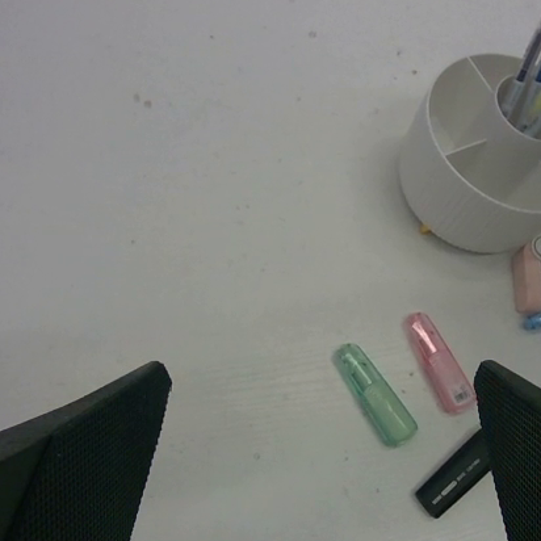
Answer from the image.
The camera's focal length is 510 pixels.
What's the distance from my viewpoint to the green highlighter?
[1] 21 centimeters
[2] 68 centimeters
[3] 38 centimeters
-> [3]
Work out how far the pink marker is from the camera's viewpoint.
[1] 8 centimeters
[2] 23 centimeters
[3] 14 centimeters
[4] 40 centimeters
-> [4]
With the gripper opened to 5.1 centimeters, will the green highlighter fit between the fingers?
[1] No
[2] Yes
-> [2]
The green highlighter — real length?
[1] 9 centimeters
[2] 5 centimeters
-> [1]
How far away does the round white organiser sit from the point where this was shot?
[1] 40 centimeters
[2] 10 centimeters
[3] 20 centimeters
[4] 5 centimeters
-> [1]
